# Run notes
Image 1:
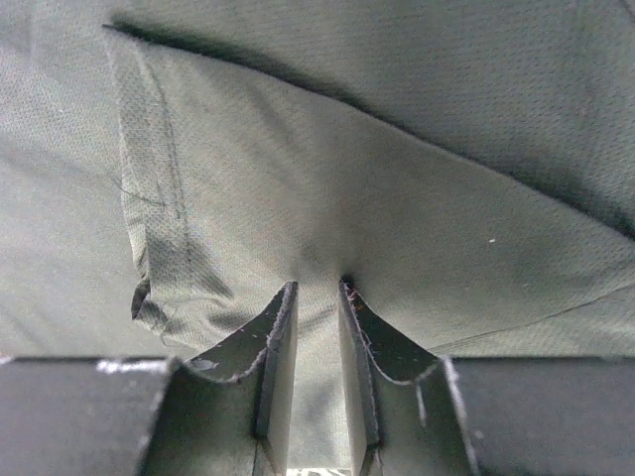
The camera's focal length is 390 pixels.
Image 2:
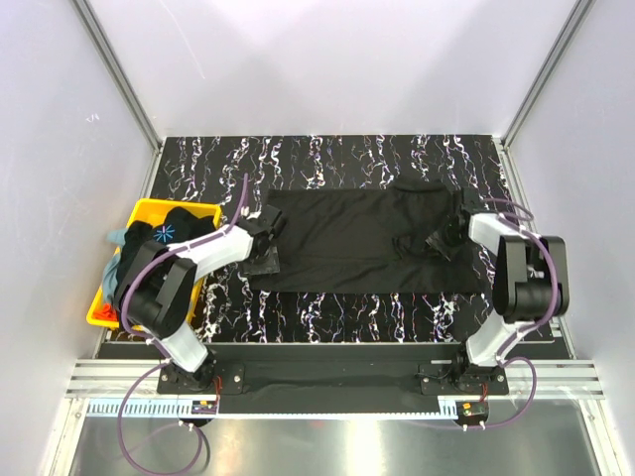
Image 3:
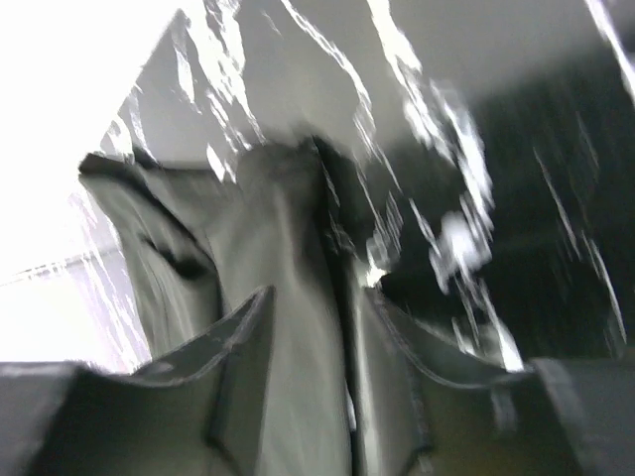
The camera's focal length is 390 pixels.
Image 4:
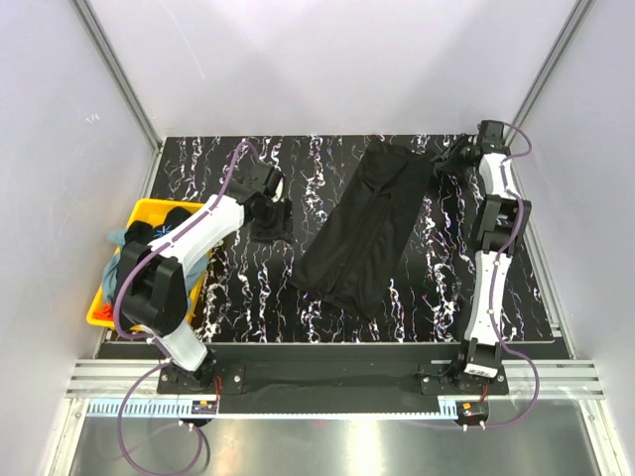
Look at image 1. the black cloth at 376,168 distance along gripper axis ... 1.0 centimeters.
